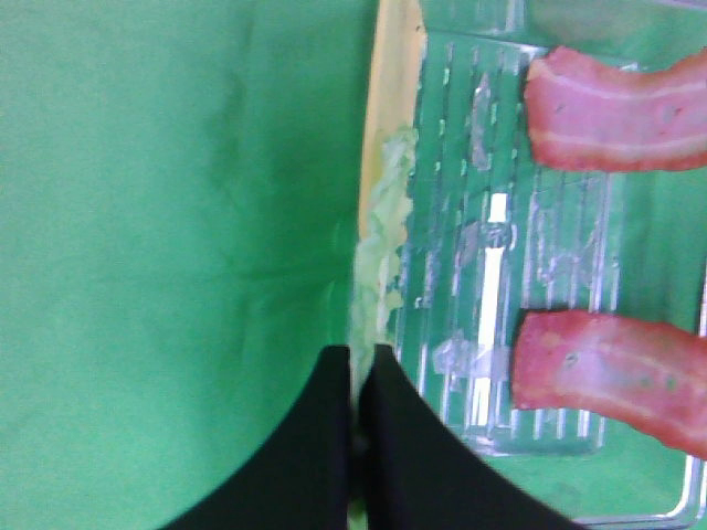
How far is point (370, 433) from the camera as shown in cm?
9.5

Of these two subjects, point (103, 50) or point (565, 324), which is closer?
point (103, 50)

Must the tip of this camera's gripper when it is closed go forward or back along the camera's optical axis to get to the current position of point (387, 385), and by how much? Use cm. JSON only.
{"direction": "back", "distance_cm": 2.4}

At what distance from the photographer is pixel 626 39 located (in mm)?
234

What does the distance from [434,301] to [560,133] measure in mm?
89

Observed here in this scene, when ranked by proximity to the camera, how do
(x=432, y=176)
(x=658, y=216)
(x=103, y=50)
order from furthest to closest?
1. (x=658, y=216)
2. (x=432, y=176)
3. (x=103, y=50)

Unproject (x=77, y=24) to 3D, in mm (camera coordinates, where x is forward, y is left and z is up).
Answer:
(196, 97, 77)

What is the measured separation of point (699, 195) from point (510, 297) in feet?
0.34

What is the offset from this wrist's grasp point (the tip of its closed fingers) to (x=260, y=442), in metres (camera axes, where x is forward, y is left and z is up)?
(0.094, 0.036, -0.047)

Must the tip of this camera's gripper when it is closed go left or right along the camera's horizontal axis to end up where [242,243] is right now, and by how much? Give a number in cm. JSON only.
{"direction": "left", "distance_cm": 4.2}

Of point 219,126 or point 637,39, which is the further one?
point 637,39

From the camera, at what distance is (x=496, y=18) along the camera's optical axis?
225mm

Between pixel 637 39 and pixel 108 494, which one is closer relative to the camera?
pixel 108 494

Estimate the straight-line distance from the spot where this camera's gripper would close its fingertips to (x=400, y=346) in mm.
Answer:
106

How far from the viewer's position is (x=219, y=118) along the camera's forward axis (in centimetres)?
20.7

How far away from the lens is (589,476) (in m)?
0.25

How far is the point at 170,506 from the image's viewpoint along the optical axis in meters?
0.21

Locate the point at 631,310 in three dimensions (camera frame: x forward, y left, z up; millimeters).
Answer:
(245, -125, -31)

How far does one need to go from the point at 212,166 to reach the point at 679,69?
18.4 cm

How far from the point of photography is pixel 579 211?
0.24m

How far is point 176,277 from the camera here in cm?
20.7

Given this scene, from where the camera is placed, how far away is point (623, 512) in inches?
9.85

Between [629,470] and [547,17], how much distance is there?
20.4 cm

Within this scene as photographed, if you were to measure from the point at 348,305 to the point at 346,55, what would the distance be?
0.325ft

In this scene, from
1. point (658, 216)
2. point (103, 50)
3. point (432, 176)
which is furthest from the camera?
point (658, 216)

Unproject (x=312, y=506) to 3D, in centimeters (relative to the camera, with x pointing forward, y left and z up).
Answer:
(6.3, 0.4, -3.1)

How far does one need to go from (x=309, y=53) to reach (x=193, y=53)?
43mm
